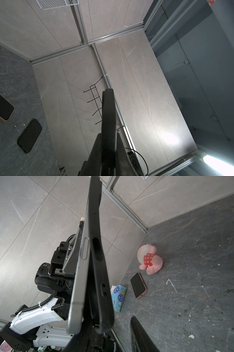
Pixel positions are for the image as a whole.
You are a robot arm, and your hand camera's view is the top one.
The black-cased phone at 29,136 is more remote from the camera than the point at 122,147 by 35.4cm.
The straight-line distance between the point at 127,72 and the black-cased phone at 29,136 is 69.6cm.
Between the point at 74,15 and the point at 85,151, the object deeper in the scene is the point at 85,151.
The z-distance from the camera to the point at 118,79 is 78.4cm.
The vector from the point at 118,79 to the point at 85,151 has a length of 54.1cm.
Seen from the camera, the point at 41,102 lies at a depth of 67.8cm.
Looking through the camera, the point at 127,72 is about 80.2cm away.
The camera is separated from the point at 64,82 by 72.3cm.
